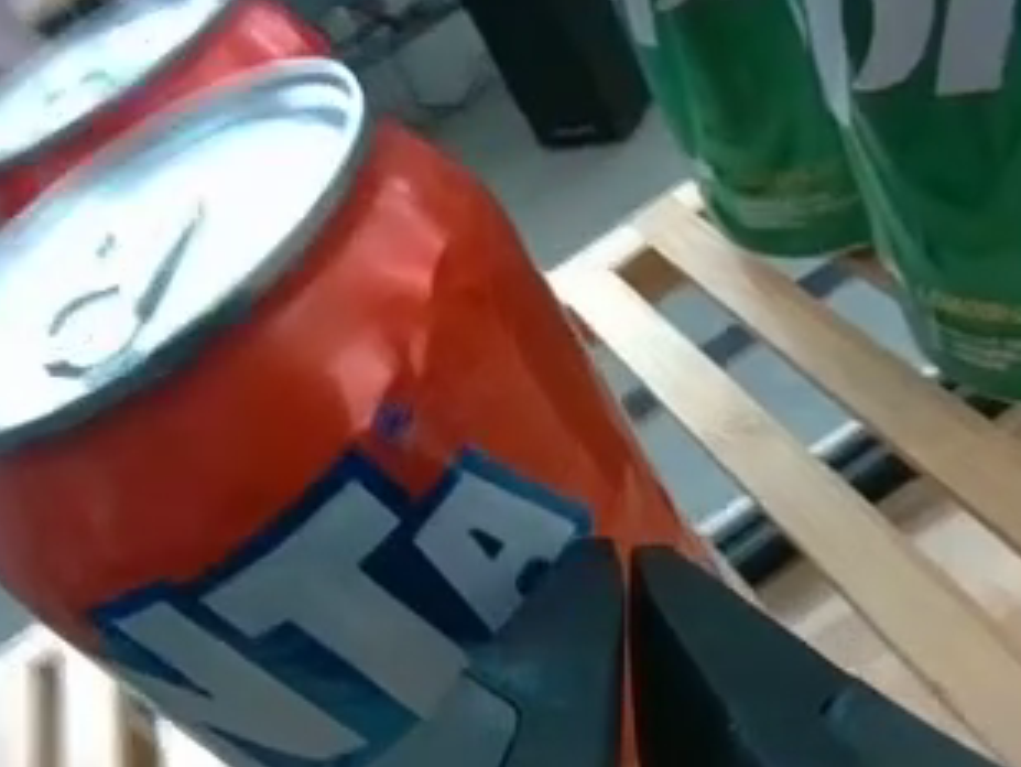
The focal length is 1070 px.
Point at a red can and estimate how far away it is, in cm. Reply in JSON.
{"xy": [262, 404], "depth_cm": 9.9}
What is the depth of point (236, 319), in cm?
10.0
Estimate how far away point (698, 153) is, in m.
0.236
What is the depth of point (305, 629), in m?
0.105
